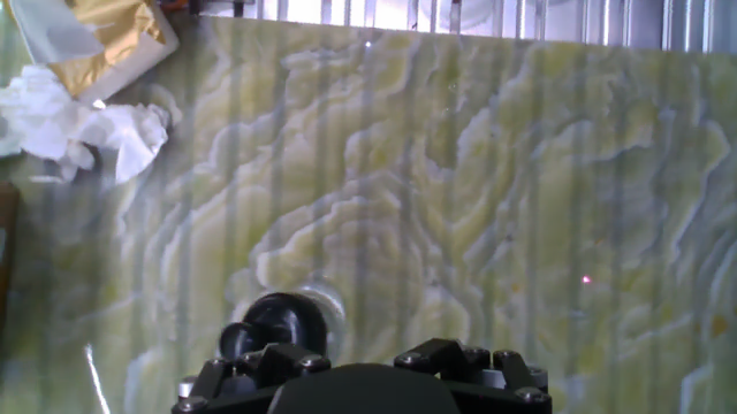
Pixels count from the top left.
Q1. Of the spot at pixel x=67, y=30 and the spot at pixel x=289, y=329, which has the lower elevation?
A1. The spot at pixel x=67, y=30

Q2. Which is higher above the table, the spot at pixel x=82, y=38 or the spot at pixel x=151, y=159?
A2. The spot at pixel x=82, y=38

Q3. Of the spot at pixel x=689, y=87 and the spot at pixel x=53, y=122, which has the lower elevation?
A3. The spot at pixel x=689, y=87

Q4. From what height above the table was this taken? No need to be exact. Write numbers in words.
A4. Nineteen inches

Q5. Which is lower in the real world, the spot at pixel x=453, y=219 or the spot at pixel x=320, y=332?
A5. The spot at pixel x=453, y=219

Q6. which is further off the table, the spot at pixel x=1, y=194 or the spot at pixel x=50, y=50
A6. The spot at pixel x=50, y=50

